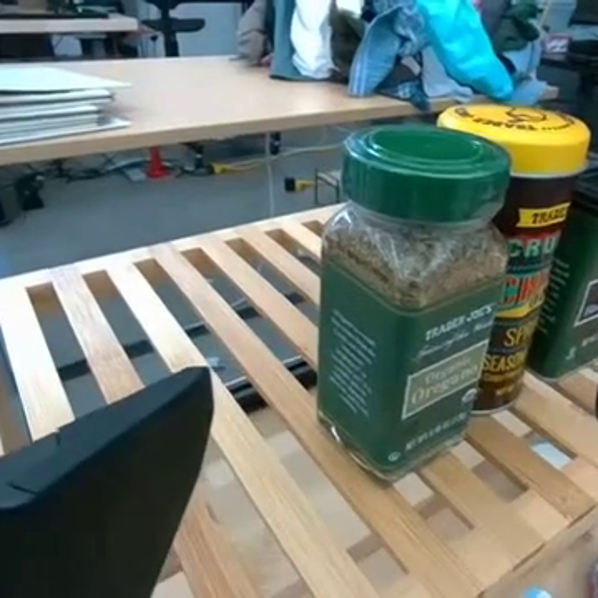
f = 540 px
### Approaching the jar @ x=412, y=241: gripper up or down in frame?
Up

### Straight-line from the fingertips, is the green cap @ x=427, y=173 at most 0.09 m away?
Yep

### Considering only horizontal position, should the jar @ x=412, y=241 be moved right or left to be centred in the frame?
Left

